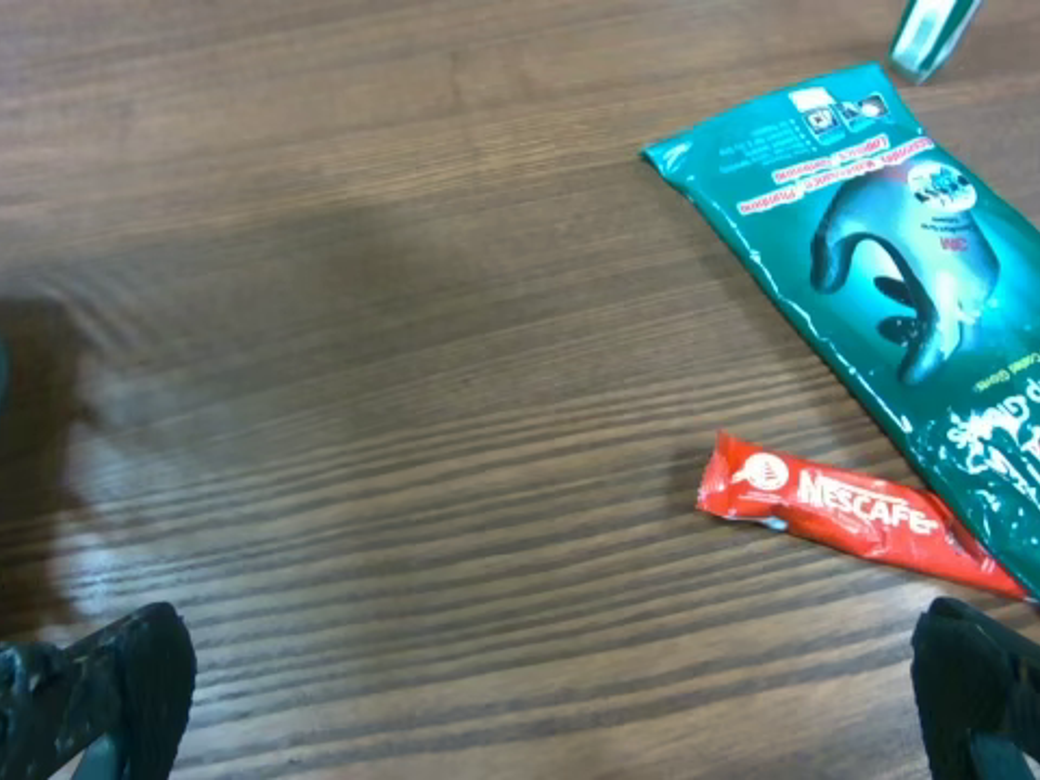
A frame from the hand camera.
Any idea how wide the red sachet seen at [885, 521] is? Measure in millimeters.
28 mm

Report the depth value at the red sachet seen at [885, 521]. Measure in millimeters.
244 mm

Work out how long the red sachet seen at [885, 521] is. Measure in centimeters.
10.0 cm

